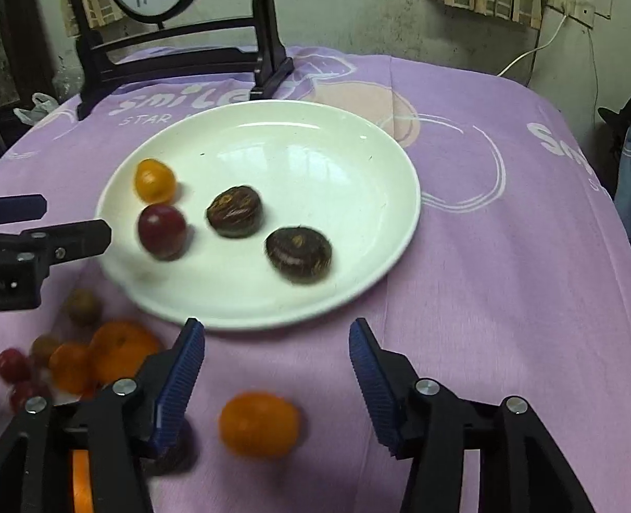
1. Estimate how far from the lens the surface at (202, 128) is. Report lengths in cm. Reply in plain English.
Looks like 30.0cm.
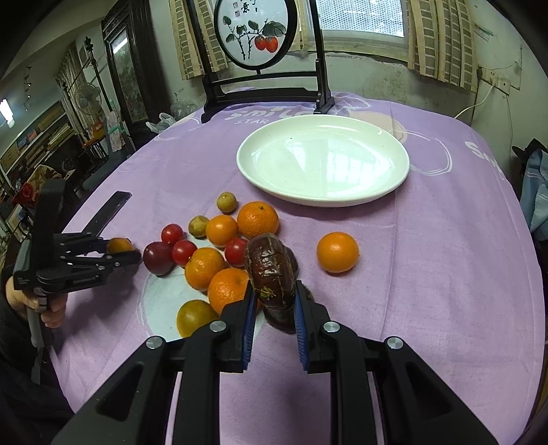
2. Estimate how far from the lens the surface at (244, 382) is. Report lengths in cm. Reply in plain English.
Looks like 14.1cm.
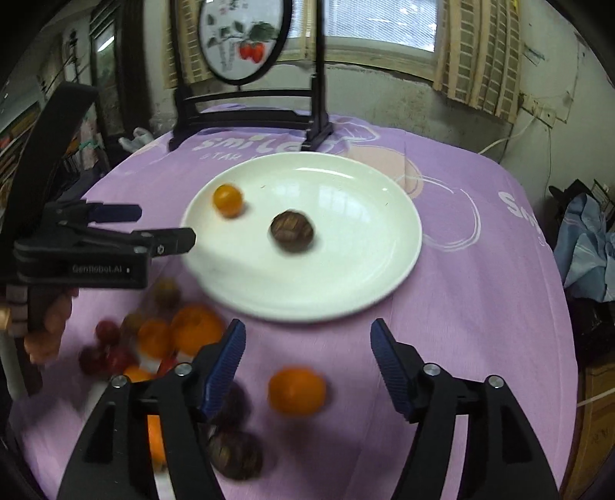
3. Estimate how far from the lens the surface at (481, 206) is. Report lengths in cm. Reply in plain English.
Looks like 28.3cm.
